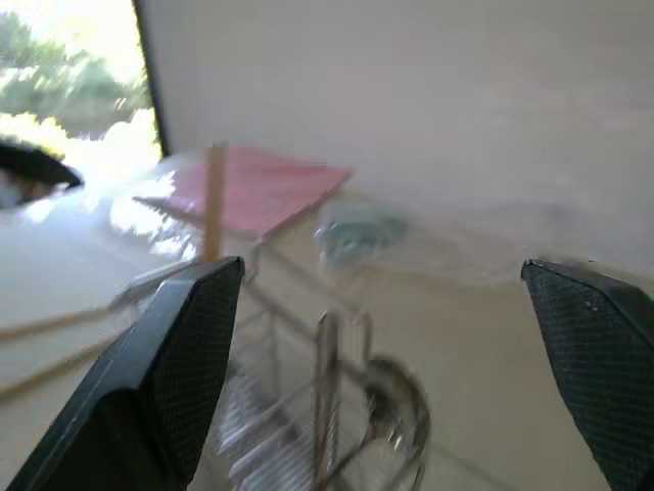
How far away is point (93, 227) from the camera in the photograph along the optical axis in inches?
26.15

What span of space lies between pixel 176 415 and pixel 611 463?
74mm

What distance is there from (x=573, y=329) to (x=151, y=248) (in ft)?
1.959

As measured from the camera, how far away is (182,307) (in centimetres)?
6.9

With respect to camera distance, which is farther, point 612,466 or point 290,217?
point 290,217

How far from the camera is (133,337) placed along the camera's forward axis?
6.4 centimetres

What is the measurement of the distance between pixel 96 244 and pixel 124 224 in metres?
0.071

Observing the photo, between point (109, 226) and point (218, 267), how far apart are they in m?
0.670

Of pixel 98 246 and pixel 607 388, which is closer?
pixel 607 388

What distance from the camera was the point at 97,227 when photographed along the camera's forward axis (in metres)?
0.664

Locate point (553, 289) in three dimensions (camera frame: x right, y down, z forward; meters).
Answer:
(0.051, 0.010, 0.088)

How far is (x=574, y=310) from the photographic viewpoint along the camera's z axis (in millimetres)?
80

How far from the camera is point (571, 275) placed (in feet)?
0.273

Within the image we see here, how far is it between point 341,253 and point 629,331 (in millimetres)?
486

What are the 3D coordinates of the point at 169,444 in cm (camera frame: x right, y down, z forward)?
(-2.4, 3.1, 6.2)

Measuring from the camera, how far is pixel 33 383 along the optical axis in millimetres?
374

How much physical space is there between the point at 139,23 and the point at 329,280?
3.256 feet

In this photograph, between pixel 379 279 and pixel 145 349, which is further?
pixel 379 279

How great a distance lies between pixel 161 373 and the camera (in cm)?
6.0

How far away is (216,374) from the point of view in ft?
0.263

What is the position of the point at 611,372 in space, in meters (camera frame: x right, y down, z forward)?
(0.050, 0.022, 0.069)
